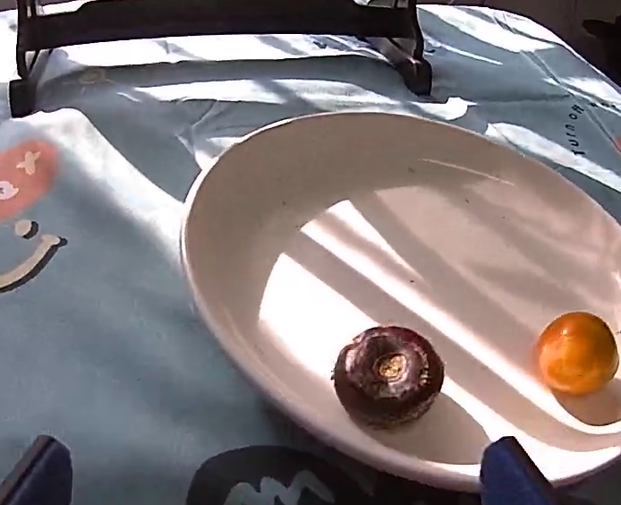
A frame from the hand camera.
In this picture, how far from the camera is the surface at x=591, y=360? Answer in centimetres.
It's roughly 21.2 cm from the lens.

Could you estimate how far the surface at x=155, y=310 is from the camera? Answer in centimetres.
The depth is 24.8 cm.

Tell me how far into the scene the surface at x=472, y=254 sits, measured from the camera. Answer in centimetres.
Looks like 30.2 cm.

Find the depth of the surface at x=521, y=6. Answer in centimetres.
About 114.4 cm.

How far is the surface at x=591, y=360 located from the surface at x=521, y=6? Answer in centimetres.
My estimate is 118.6 cm.

Guess how far the surface at x=511, y=236 is from the lens. Answer in centimetres.
About 32.2 cm.

From this vantage point, how far off is the surface at x=315, y=295? Answer in centimetres.
Somewhere near 26.2 cm.

